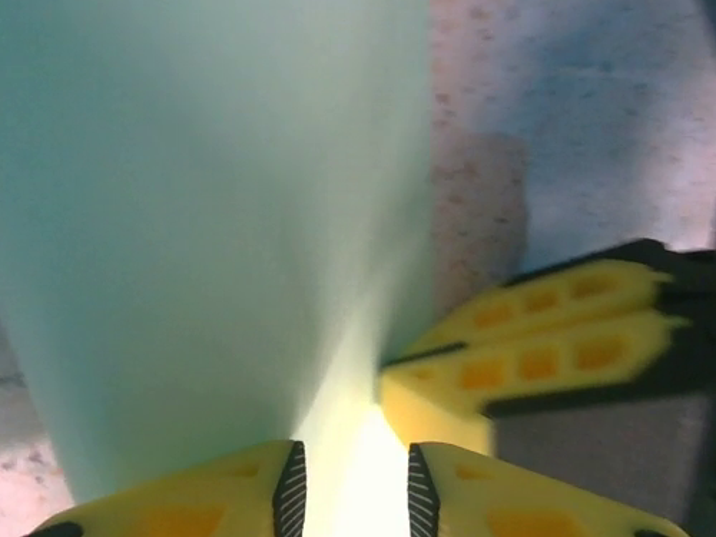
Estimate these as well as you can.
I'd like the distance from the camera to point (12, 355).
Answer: About 86 millimetres
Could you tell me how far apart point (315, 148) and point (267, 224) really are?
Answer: About 17 millimetres
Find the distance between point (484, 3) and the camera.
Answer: About 114 millimetres
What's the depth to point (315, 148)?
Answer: About 103 millimetres
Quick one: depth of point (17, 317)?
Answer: About 84 millimetres
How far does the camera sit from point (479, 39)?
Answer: About 117 millimetres
